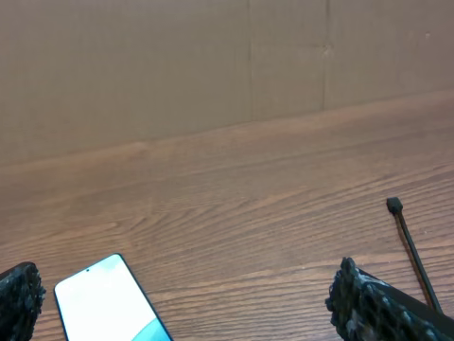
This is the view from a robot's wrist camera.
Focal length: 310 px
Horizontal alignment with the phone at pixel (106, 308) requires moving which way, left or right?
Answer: left
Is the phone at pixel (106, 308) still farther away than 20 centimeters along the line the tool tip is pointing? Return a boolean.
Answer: false
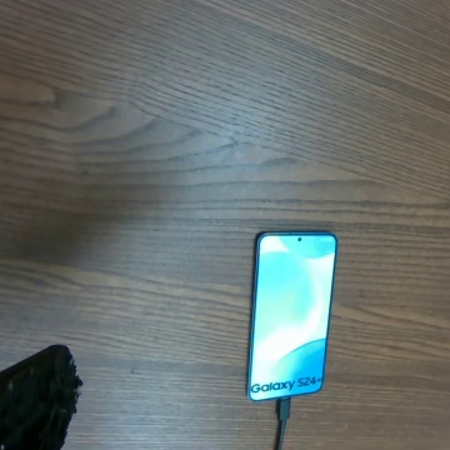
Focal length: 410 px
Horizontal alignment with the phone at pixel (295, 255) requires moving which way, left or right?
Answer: right
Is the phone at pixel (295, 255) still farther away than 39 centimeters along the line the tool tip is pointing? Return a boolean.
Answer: false
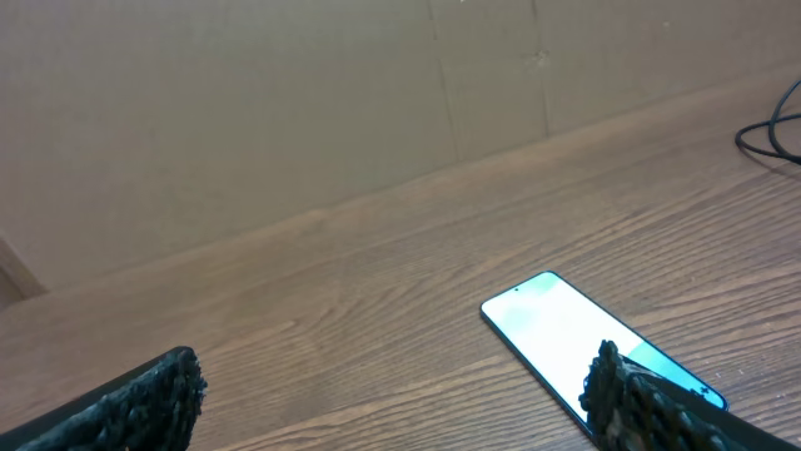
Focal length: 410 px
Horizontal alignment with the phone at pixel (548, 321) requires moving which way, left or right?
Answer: right
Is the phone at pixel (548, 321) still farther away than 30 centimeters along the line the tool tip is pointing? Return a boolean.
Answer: false
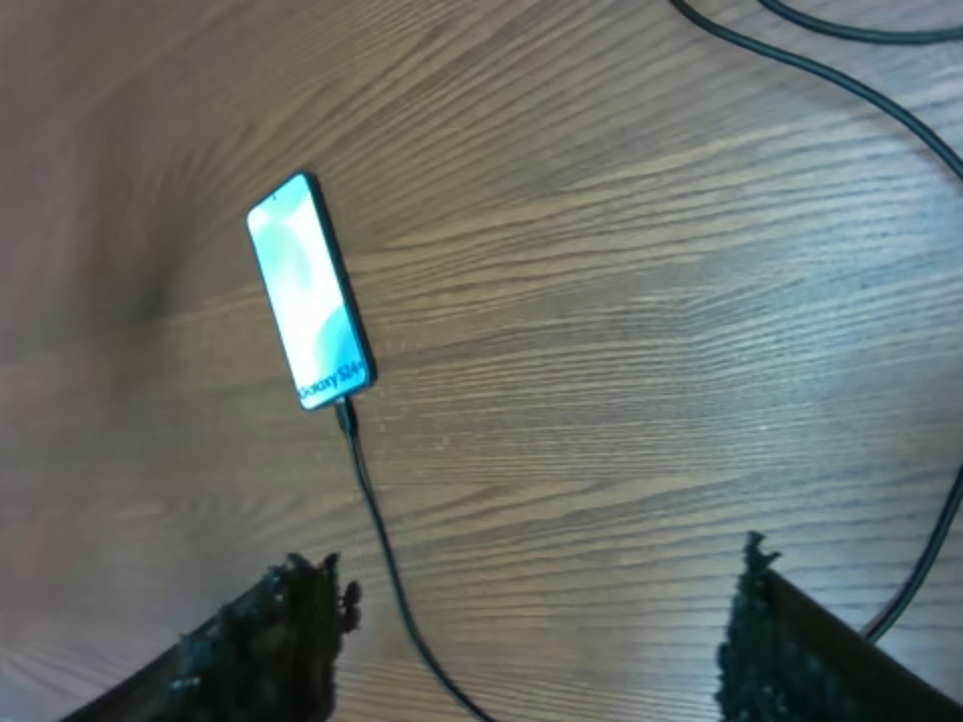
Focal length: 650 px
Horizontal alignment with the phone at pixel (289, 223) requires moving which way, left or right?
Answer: left
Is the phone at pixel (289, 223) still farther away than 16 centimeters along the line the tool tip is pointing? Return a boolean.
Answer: true
